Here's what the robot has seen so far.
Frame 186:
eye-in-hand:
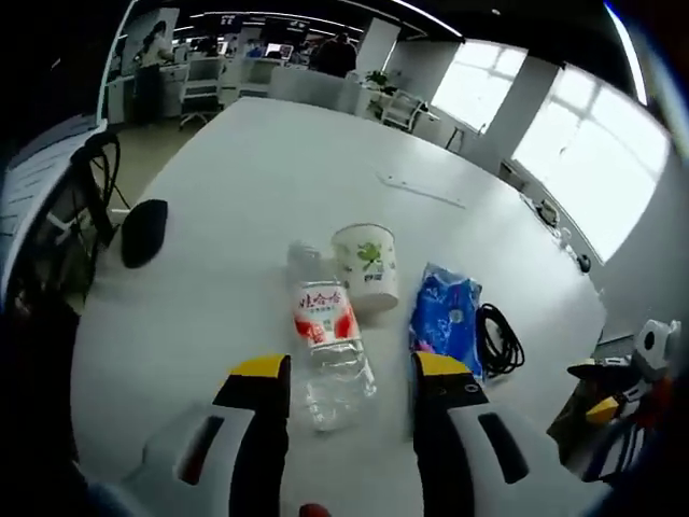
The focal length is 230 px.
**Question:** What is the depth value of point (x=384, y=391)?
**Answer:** Around 18.8 centimeters.

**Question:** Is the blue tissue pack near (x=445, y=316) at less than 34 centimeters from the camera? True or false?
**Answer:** True.

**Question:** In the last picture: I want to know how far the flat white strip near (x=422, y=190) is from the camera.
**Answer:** Around 51.8 centimeters.

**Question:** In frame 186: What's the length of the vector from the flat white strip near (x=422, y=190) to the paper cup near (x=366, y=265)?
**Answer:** Around 38.4 centimeters.

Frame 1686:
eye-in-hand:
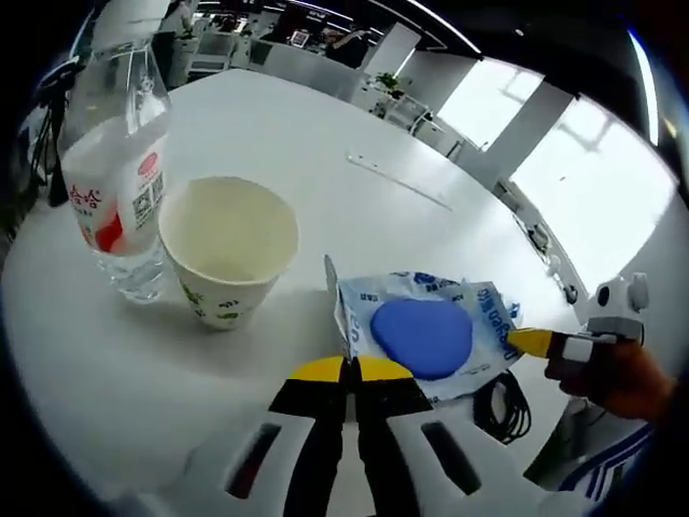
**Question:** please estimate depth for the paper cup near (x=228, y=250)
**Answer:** Around 13.2 centimeters.

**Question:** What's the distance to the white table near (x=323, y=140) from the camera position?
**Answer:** Around 40.0 centimeters.

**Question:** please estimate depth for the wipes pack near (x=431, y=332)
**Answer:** Around 17.4 centimeters.

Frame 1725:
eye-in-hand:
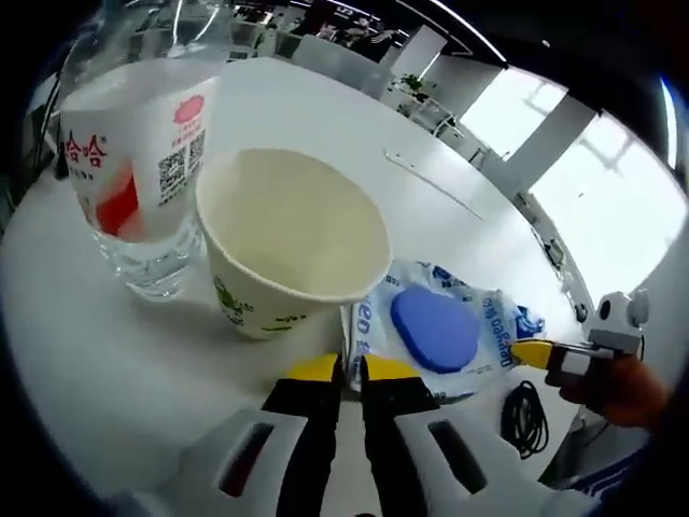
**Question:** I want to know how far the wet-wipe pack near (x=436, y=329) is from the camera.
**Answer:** Around 16.9 centimeters.

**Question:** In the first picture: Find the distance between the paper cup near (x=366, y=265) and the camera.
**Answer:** Around 21.3 centimeters.

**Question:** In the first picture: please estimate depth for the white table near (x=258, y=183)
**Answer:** Around 32.8 centimeters.

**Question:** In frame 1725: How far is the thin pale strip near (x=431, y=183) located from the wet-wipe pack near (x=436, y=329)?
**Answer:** Around 32.5 centimeters.

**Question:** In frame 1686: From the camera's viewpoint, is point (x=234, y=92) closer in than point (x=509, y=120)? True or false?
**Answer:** True.

